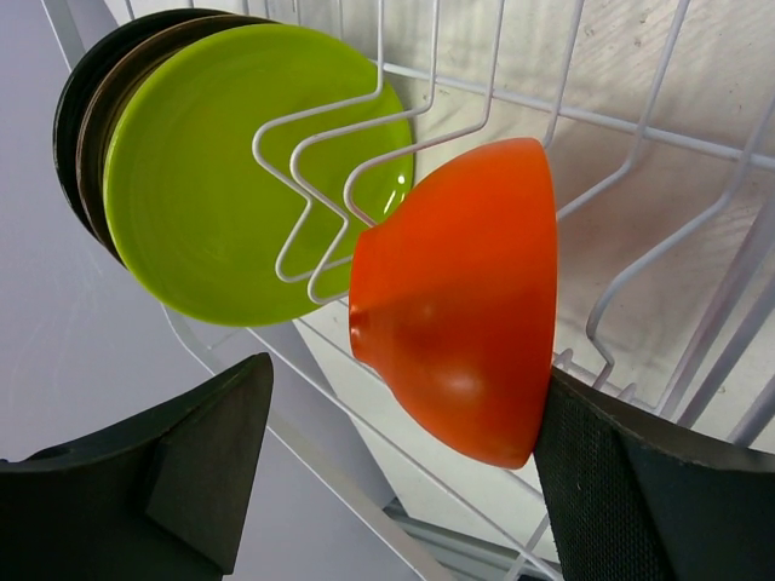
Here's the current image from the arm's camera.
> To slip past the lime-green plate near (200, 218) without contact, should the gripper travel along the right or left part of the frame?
Right
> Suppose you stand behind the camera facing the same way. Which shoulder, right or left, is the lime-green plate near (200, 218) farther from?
Right
